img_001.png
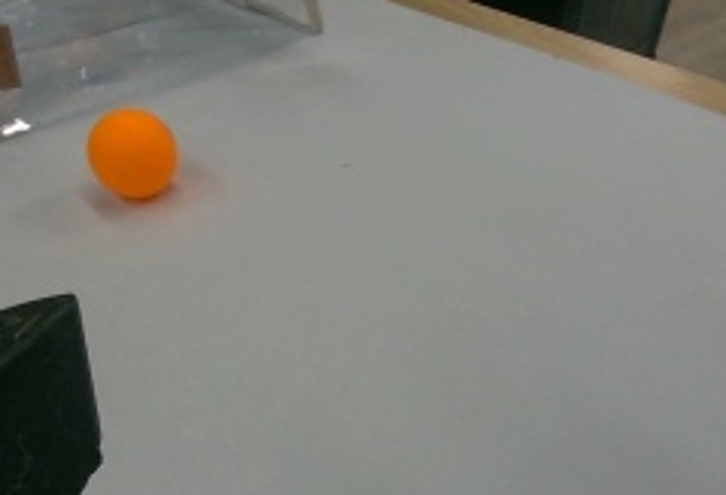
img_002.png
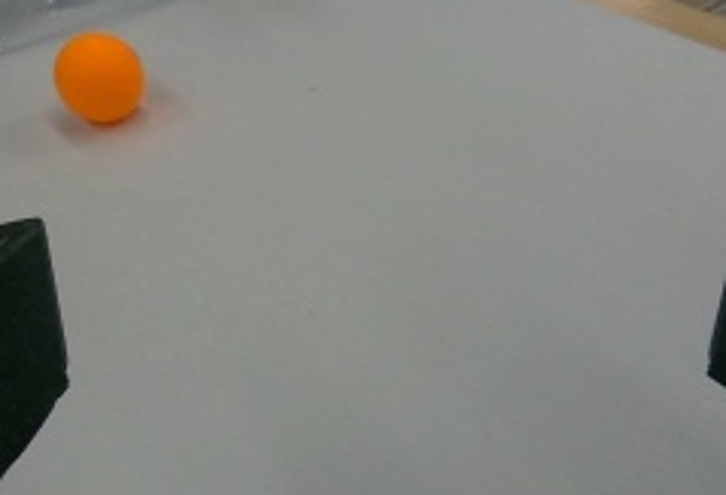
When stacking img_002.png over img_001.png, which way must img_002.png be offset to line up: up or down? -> Down
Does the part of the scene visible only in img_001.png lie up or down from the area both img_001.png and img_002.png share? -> Up
